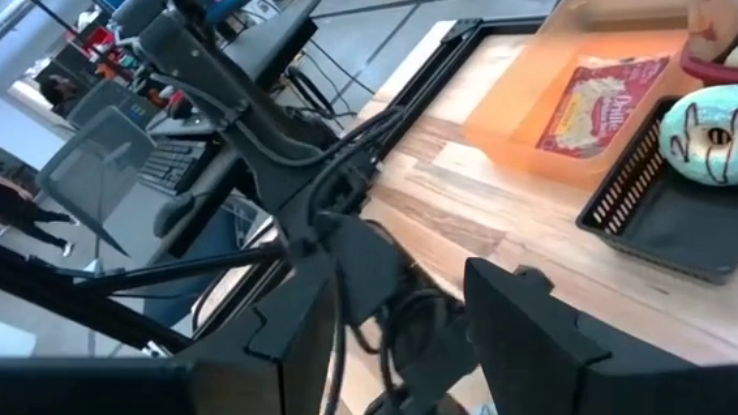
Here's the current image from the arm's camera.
[request] Work out how far the surface at <587, 276> is from the camera's viewpoint.
[reply] 0.396 m or so.
[request] Checking: how far is the surface at <351, 176> from my camera right now?
[reply] Its depth is about 0.337 m.
[request] I'd like the distance from the camera to the surface at <74, 175>.
[reply] Looks like 1.715 m.
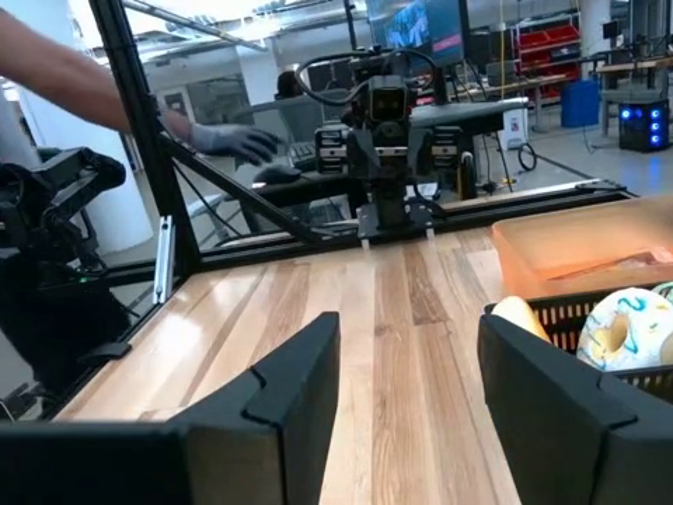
[request] Work out how far the surface at <325, 21> is from the camera's viewpoint.
[reply] 4.661 m or so.
[request] Checking: how far is the surface at <18, 302> from my camera right now?
[reply] Its depth is about 0.807 m.
[request] I'd like the distance from the camera to the surface at <484, 104>.
[reply] Looks like 1.259 m.
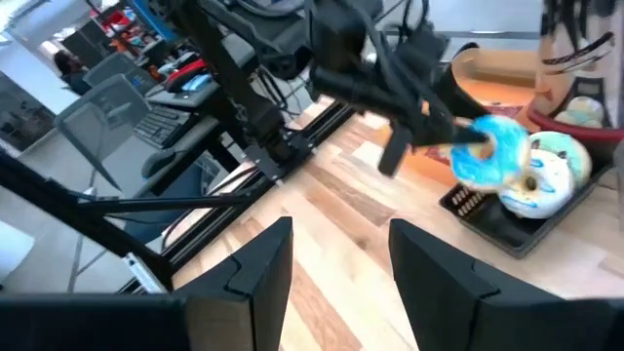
[request] Work out how far the surface at <332, 63> is from the camera's viewpoint.
[reply] 0.338 m or so.
[request] Checking: how far is the surface at <499, 151> from my camera right now?
[reply] Its depth is about 0.332 m.
[request] I'd like the distance from the camera to the surface at <292, 151>.
[reply] Looks like 0.730 m.
